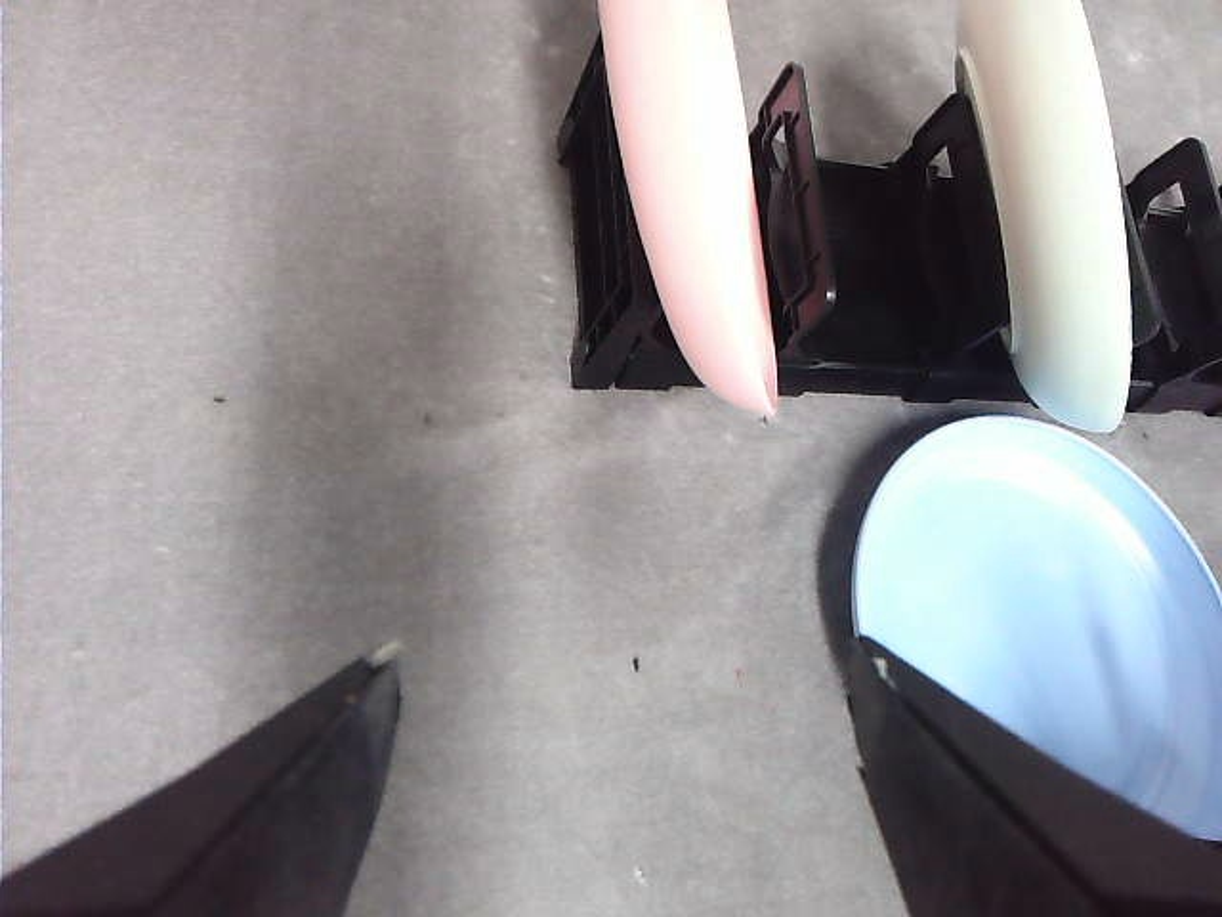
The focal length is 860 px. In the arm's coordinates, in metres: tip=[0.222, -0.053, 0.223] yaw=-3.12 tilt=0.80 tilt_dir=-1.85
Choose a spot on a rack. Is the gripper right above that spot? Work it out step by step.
Rack: at (879, 251)
Going straight down, the gripper lands at: (462, 759)
Offset right in the picture: about 0.178 m
Offset up in the picture: about 0.230 m
Picture right, in the arm's axes = (cos(yaw), sin(yaw)) = (cos(-3.12), sin(-3.12)) = (-1.000, -0.022)
Picture up, in the arm's axes = (-sin(yaw), cos(yaw)) = (0.022, -1.000)
Move = offset right * picture right + offset up * picture up = 0.178 * (-1.000, -0.022) + 0.230 * (0.022, -1.000) = (-0.173, -0.234) m
Goal = tip + move = (0.222, -0.053) + (-0.173, -0.234) = (0.049, -0.287) m
Length of the move = sqrt((-0.173)^2 + (-0.234)^2) = 0.291 m
Lined up (within 0.02 m)? 0.291 >= 0.02, so no
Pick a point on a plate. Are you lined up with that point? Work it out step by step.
Plate: at (1041, 595)
Going straight down, the gripper lands at: (462, 759)
Offset right in the picture: about 0.253 m
Offset up in the picture: about 0.075 m
Picture right, in the arm's axes = (cos(yaw), sin(yaw)) = (cos(-3.12), sin(-3.12)) = (-1.000, -0.022)
Picture up, in the arm's axes = (-sin(yaw), cos(yaw)) = (0.022, -1.000)
Move = offset right * picture right + offset up * picture up = 0.253 * (-1.000, -0.022) + 0.075 * (0.022, -1.000) = (-0.251, -0.081) m
Goal = tip + move = (0.222, -0.053) + (-0.251, -0.081) = (-0.029, -0.134) m
Length of the move = sqrt((-0.251)^2 + (-0.081)^2) = 0.264 m
Lined up (within 0.02 m)? 0.264 >= 0.02, so no
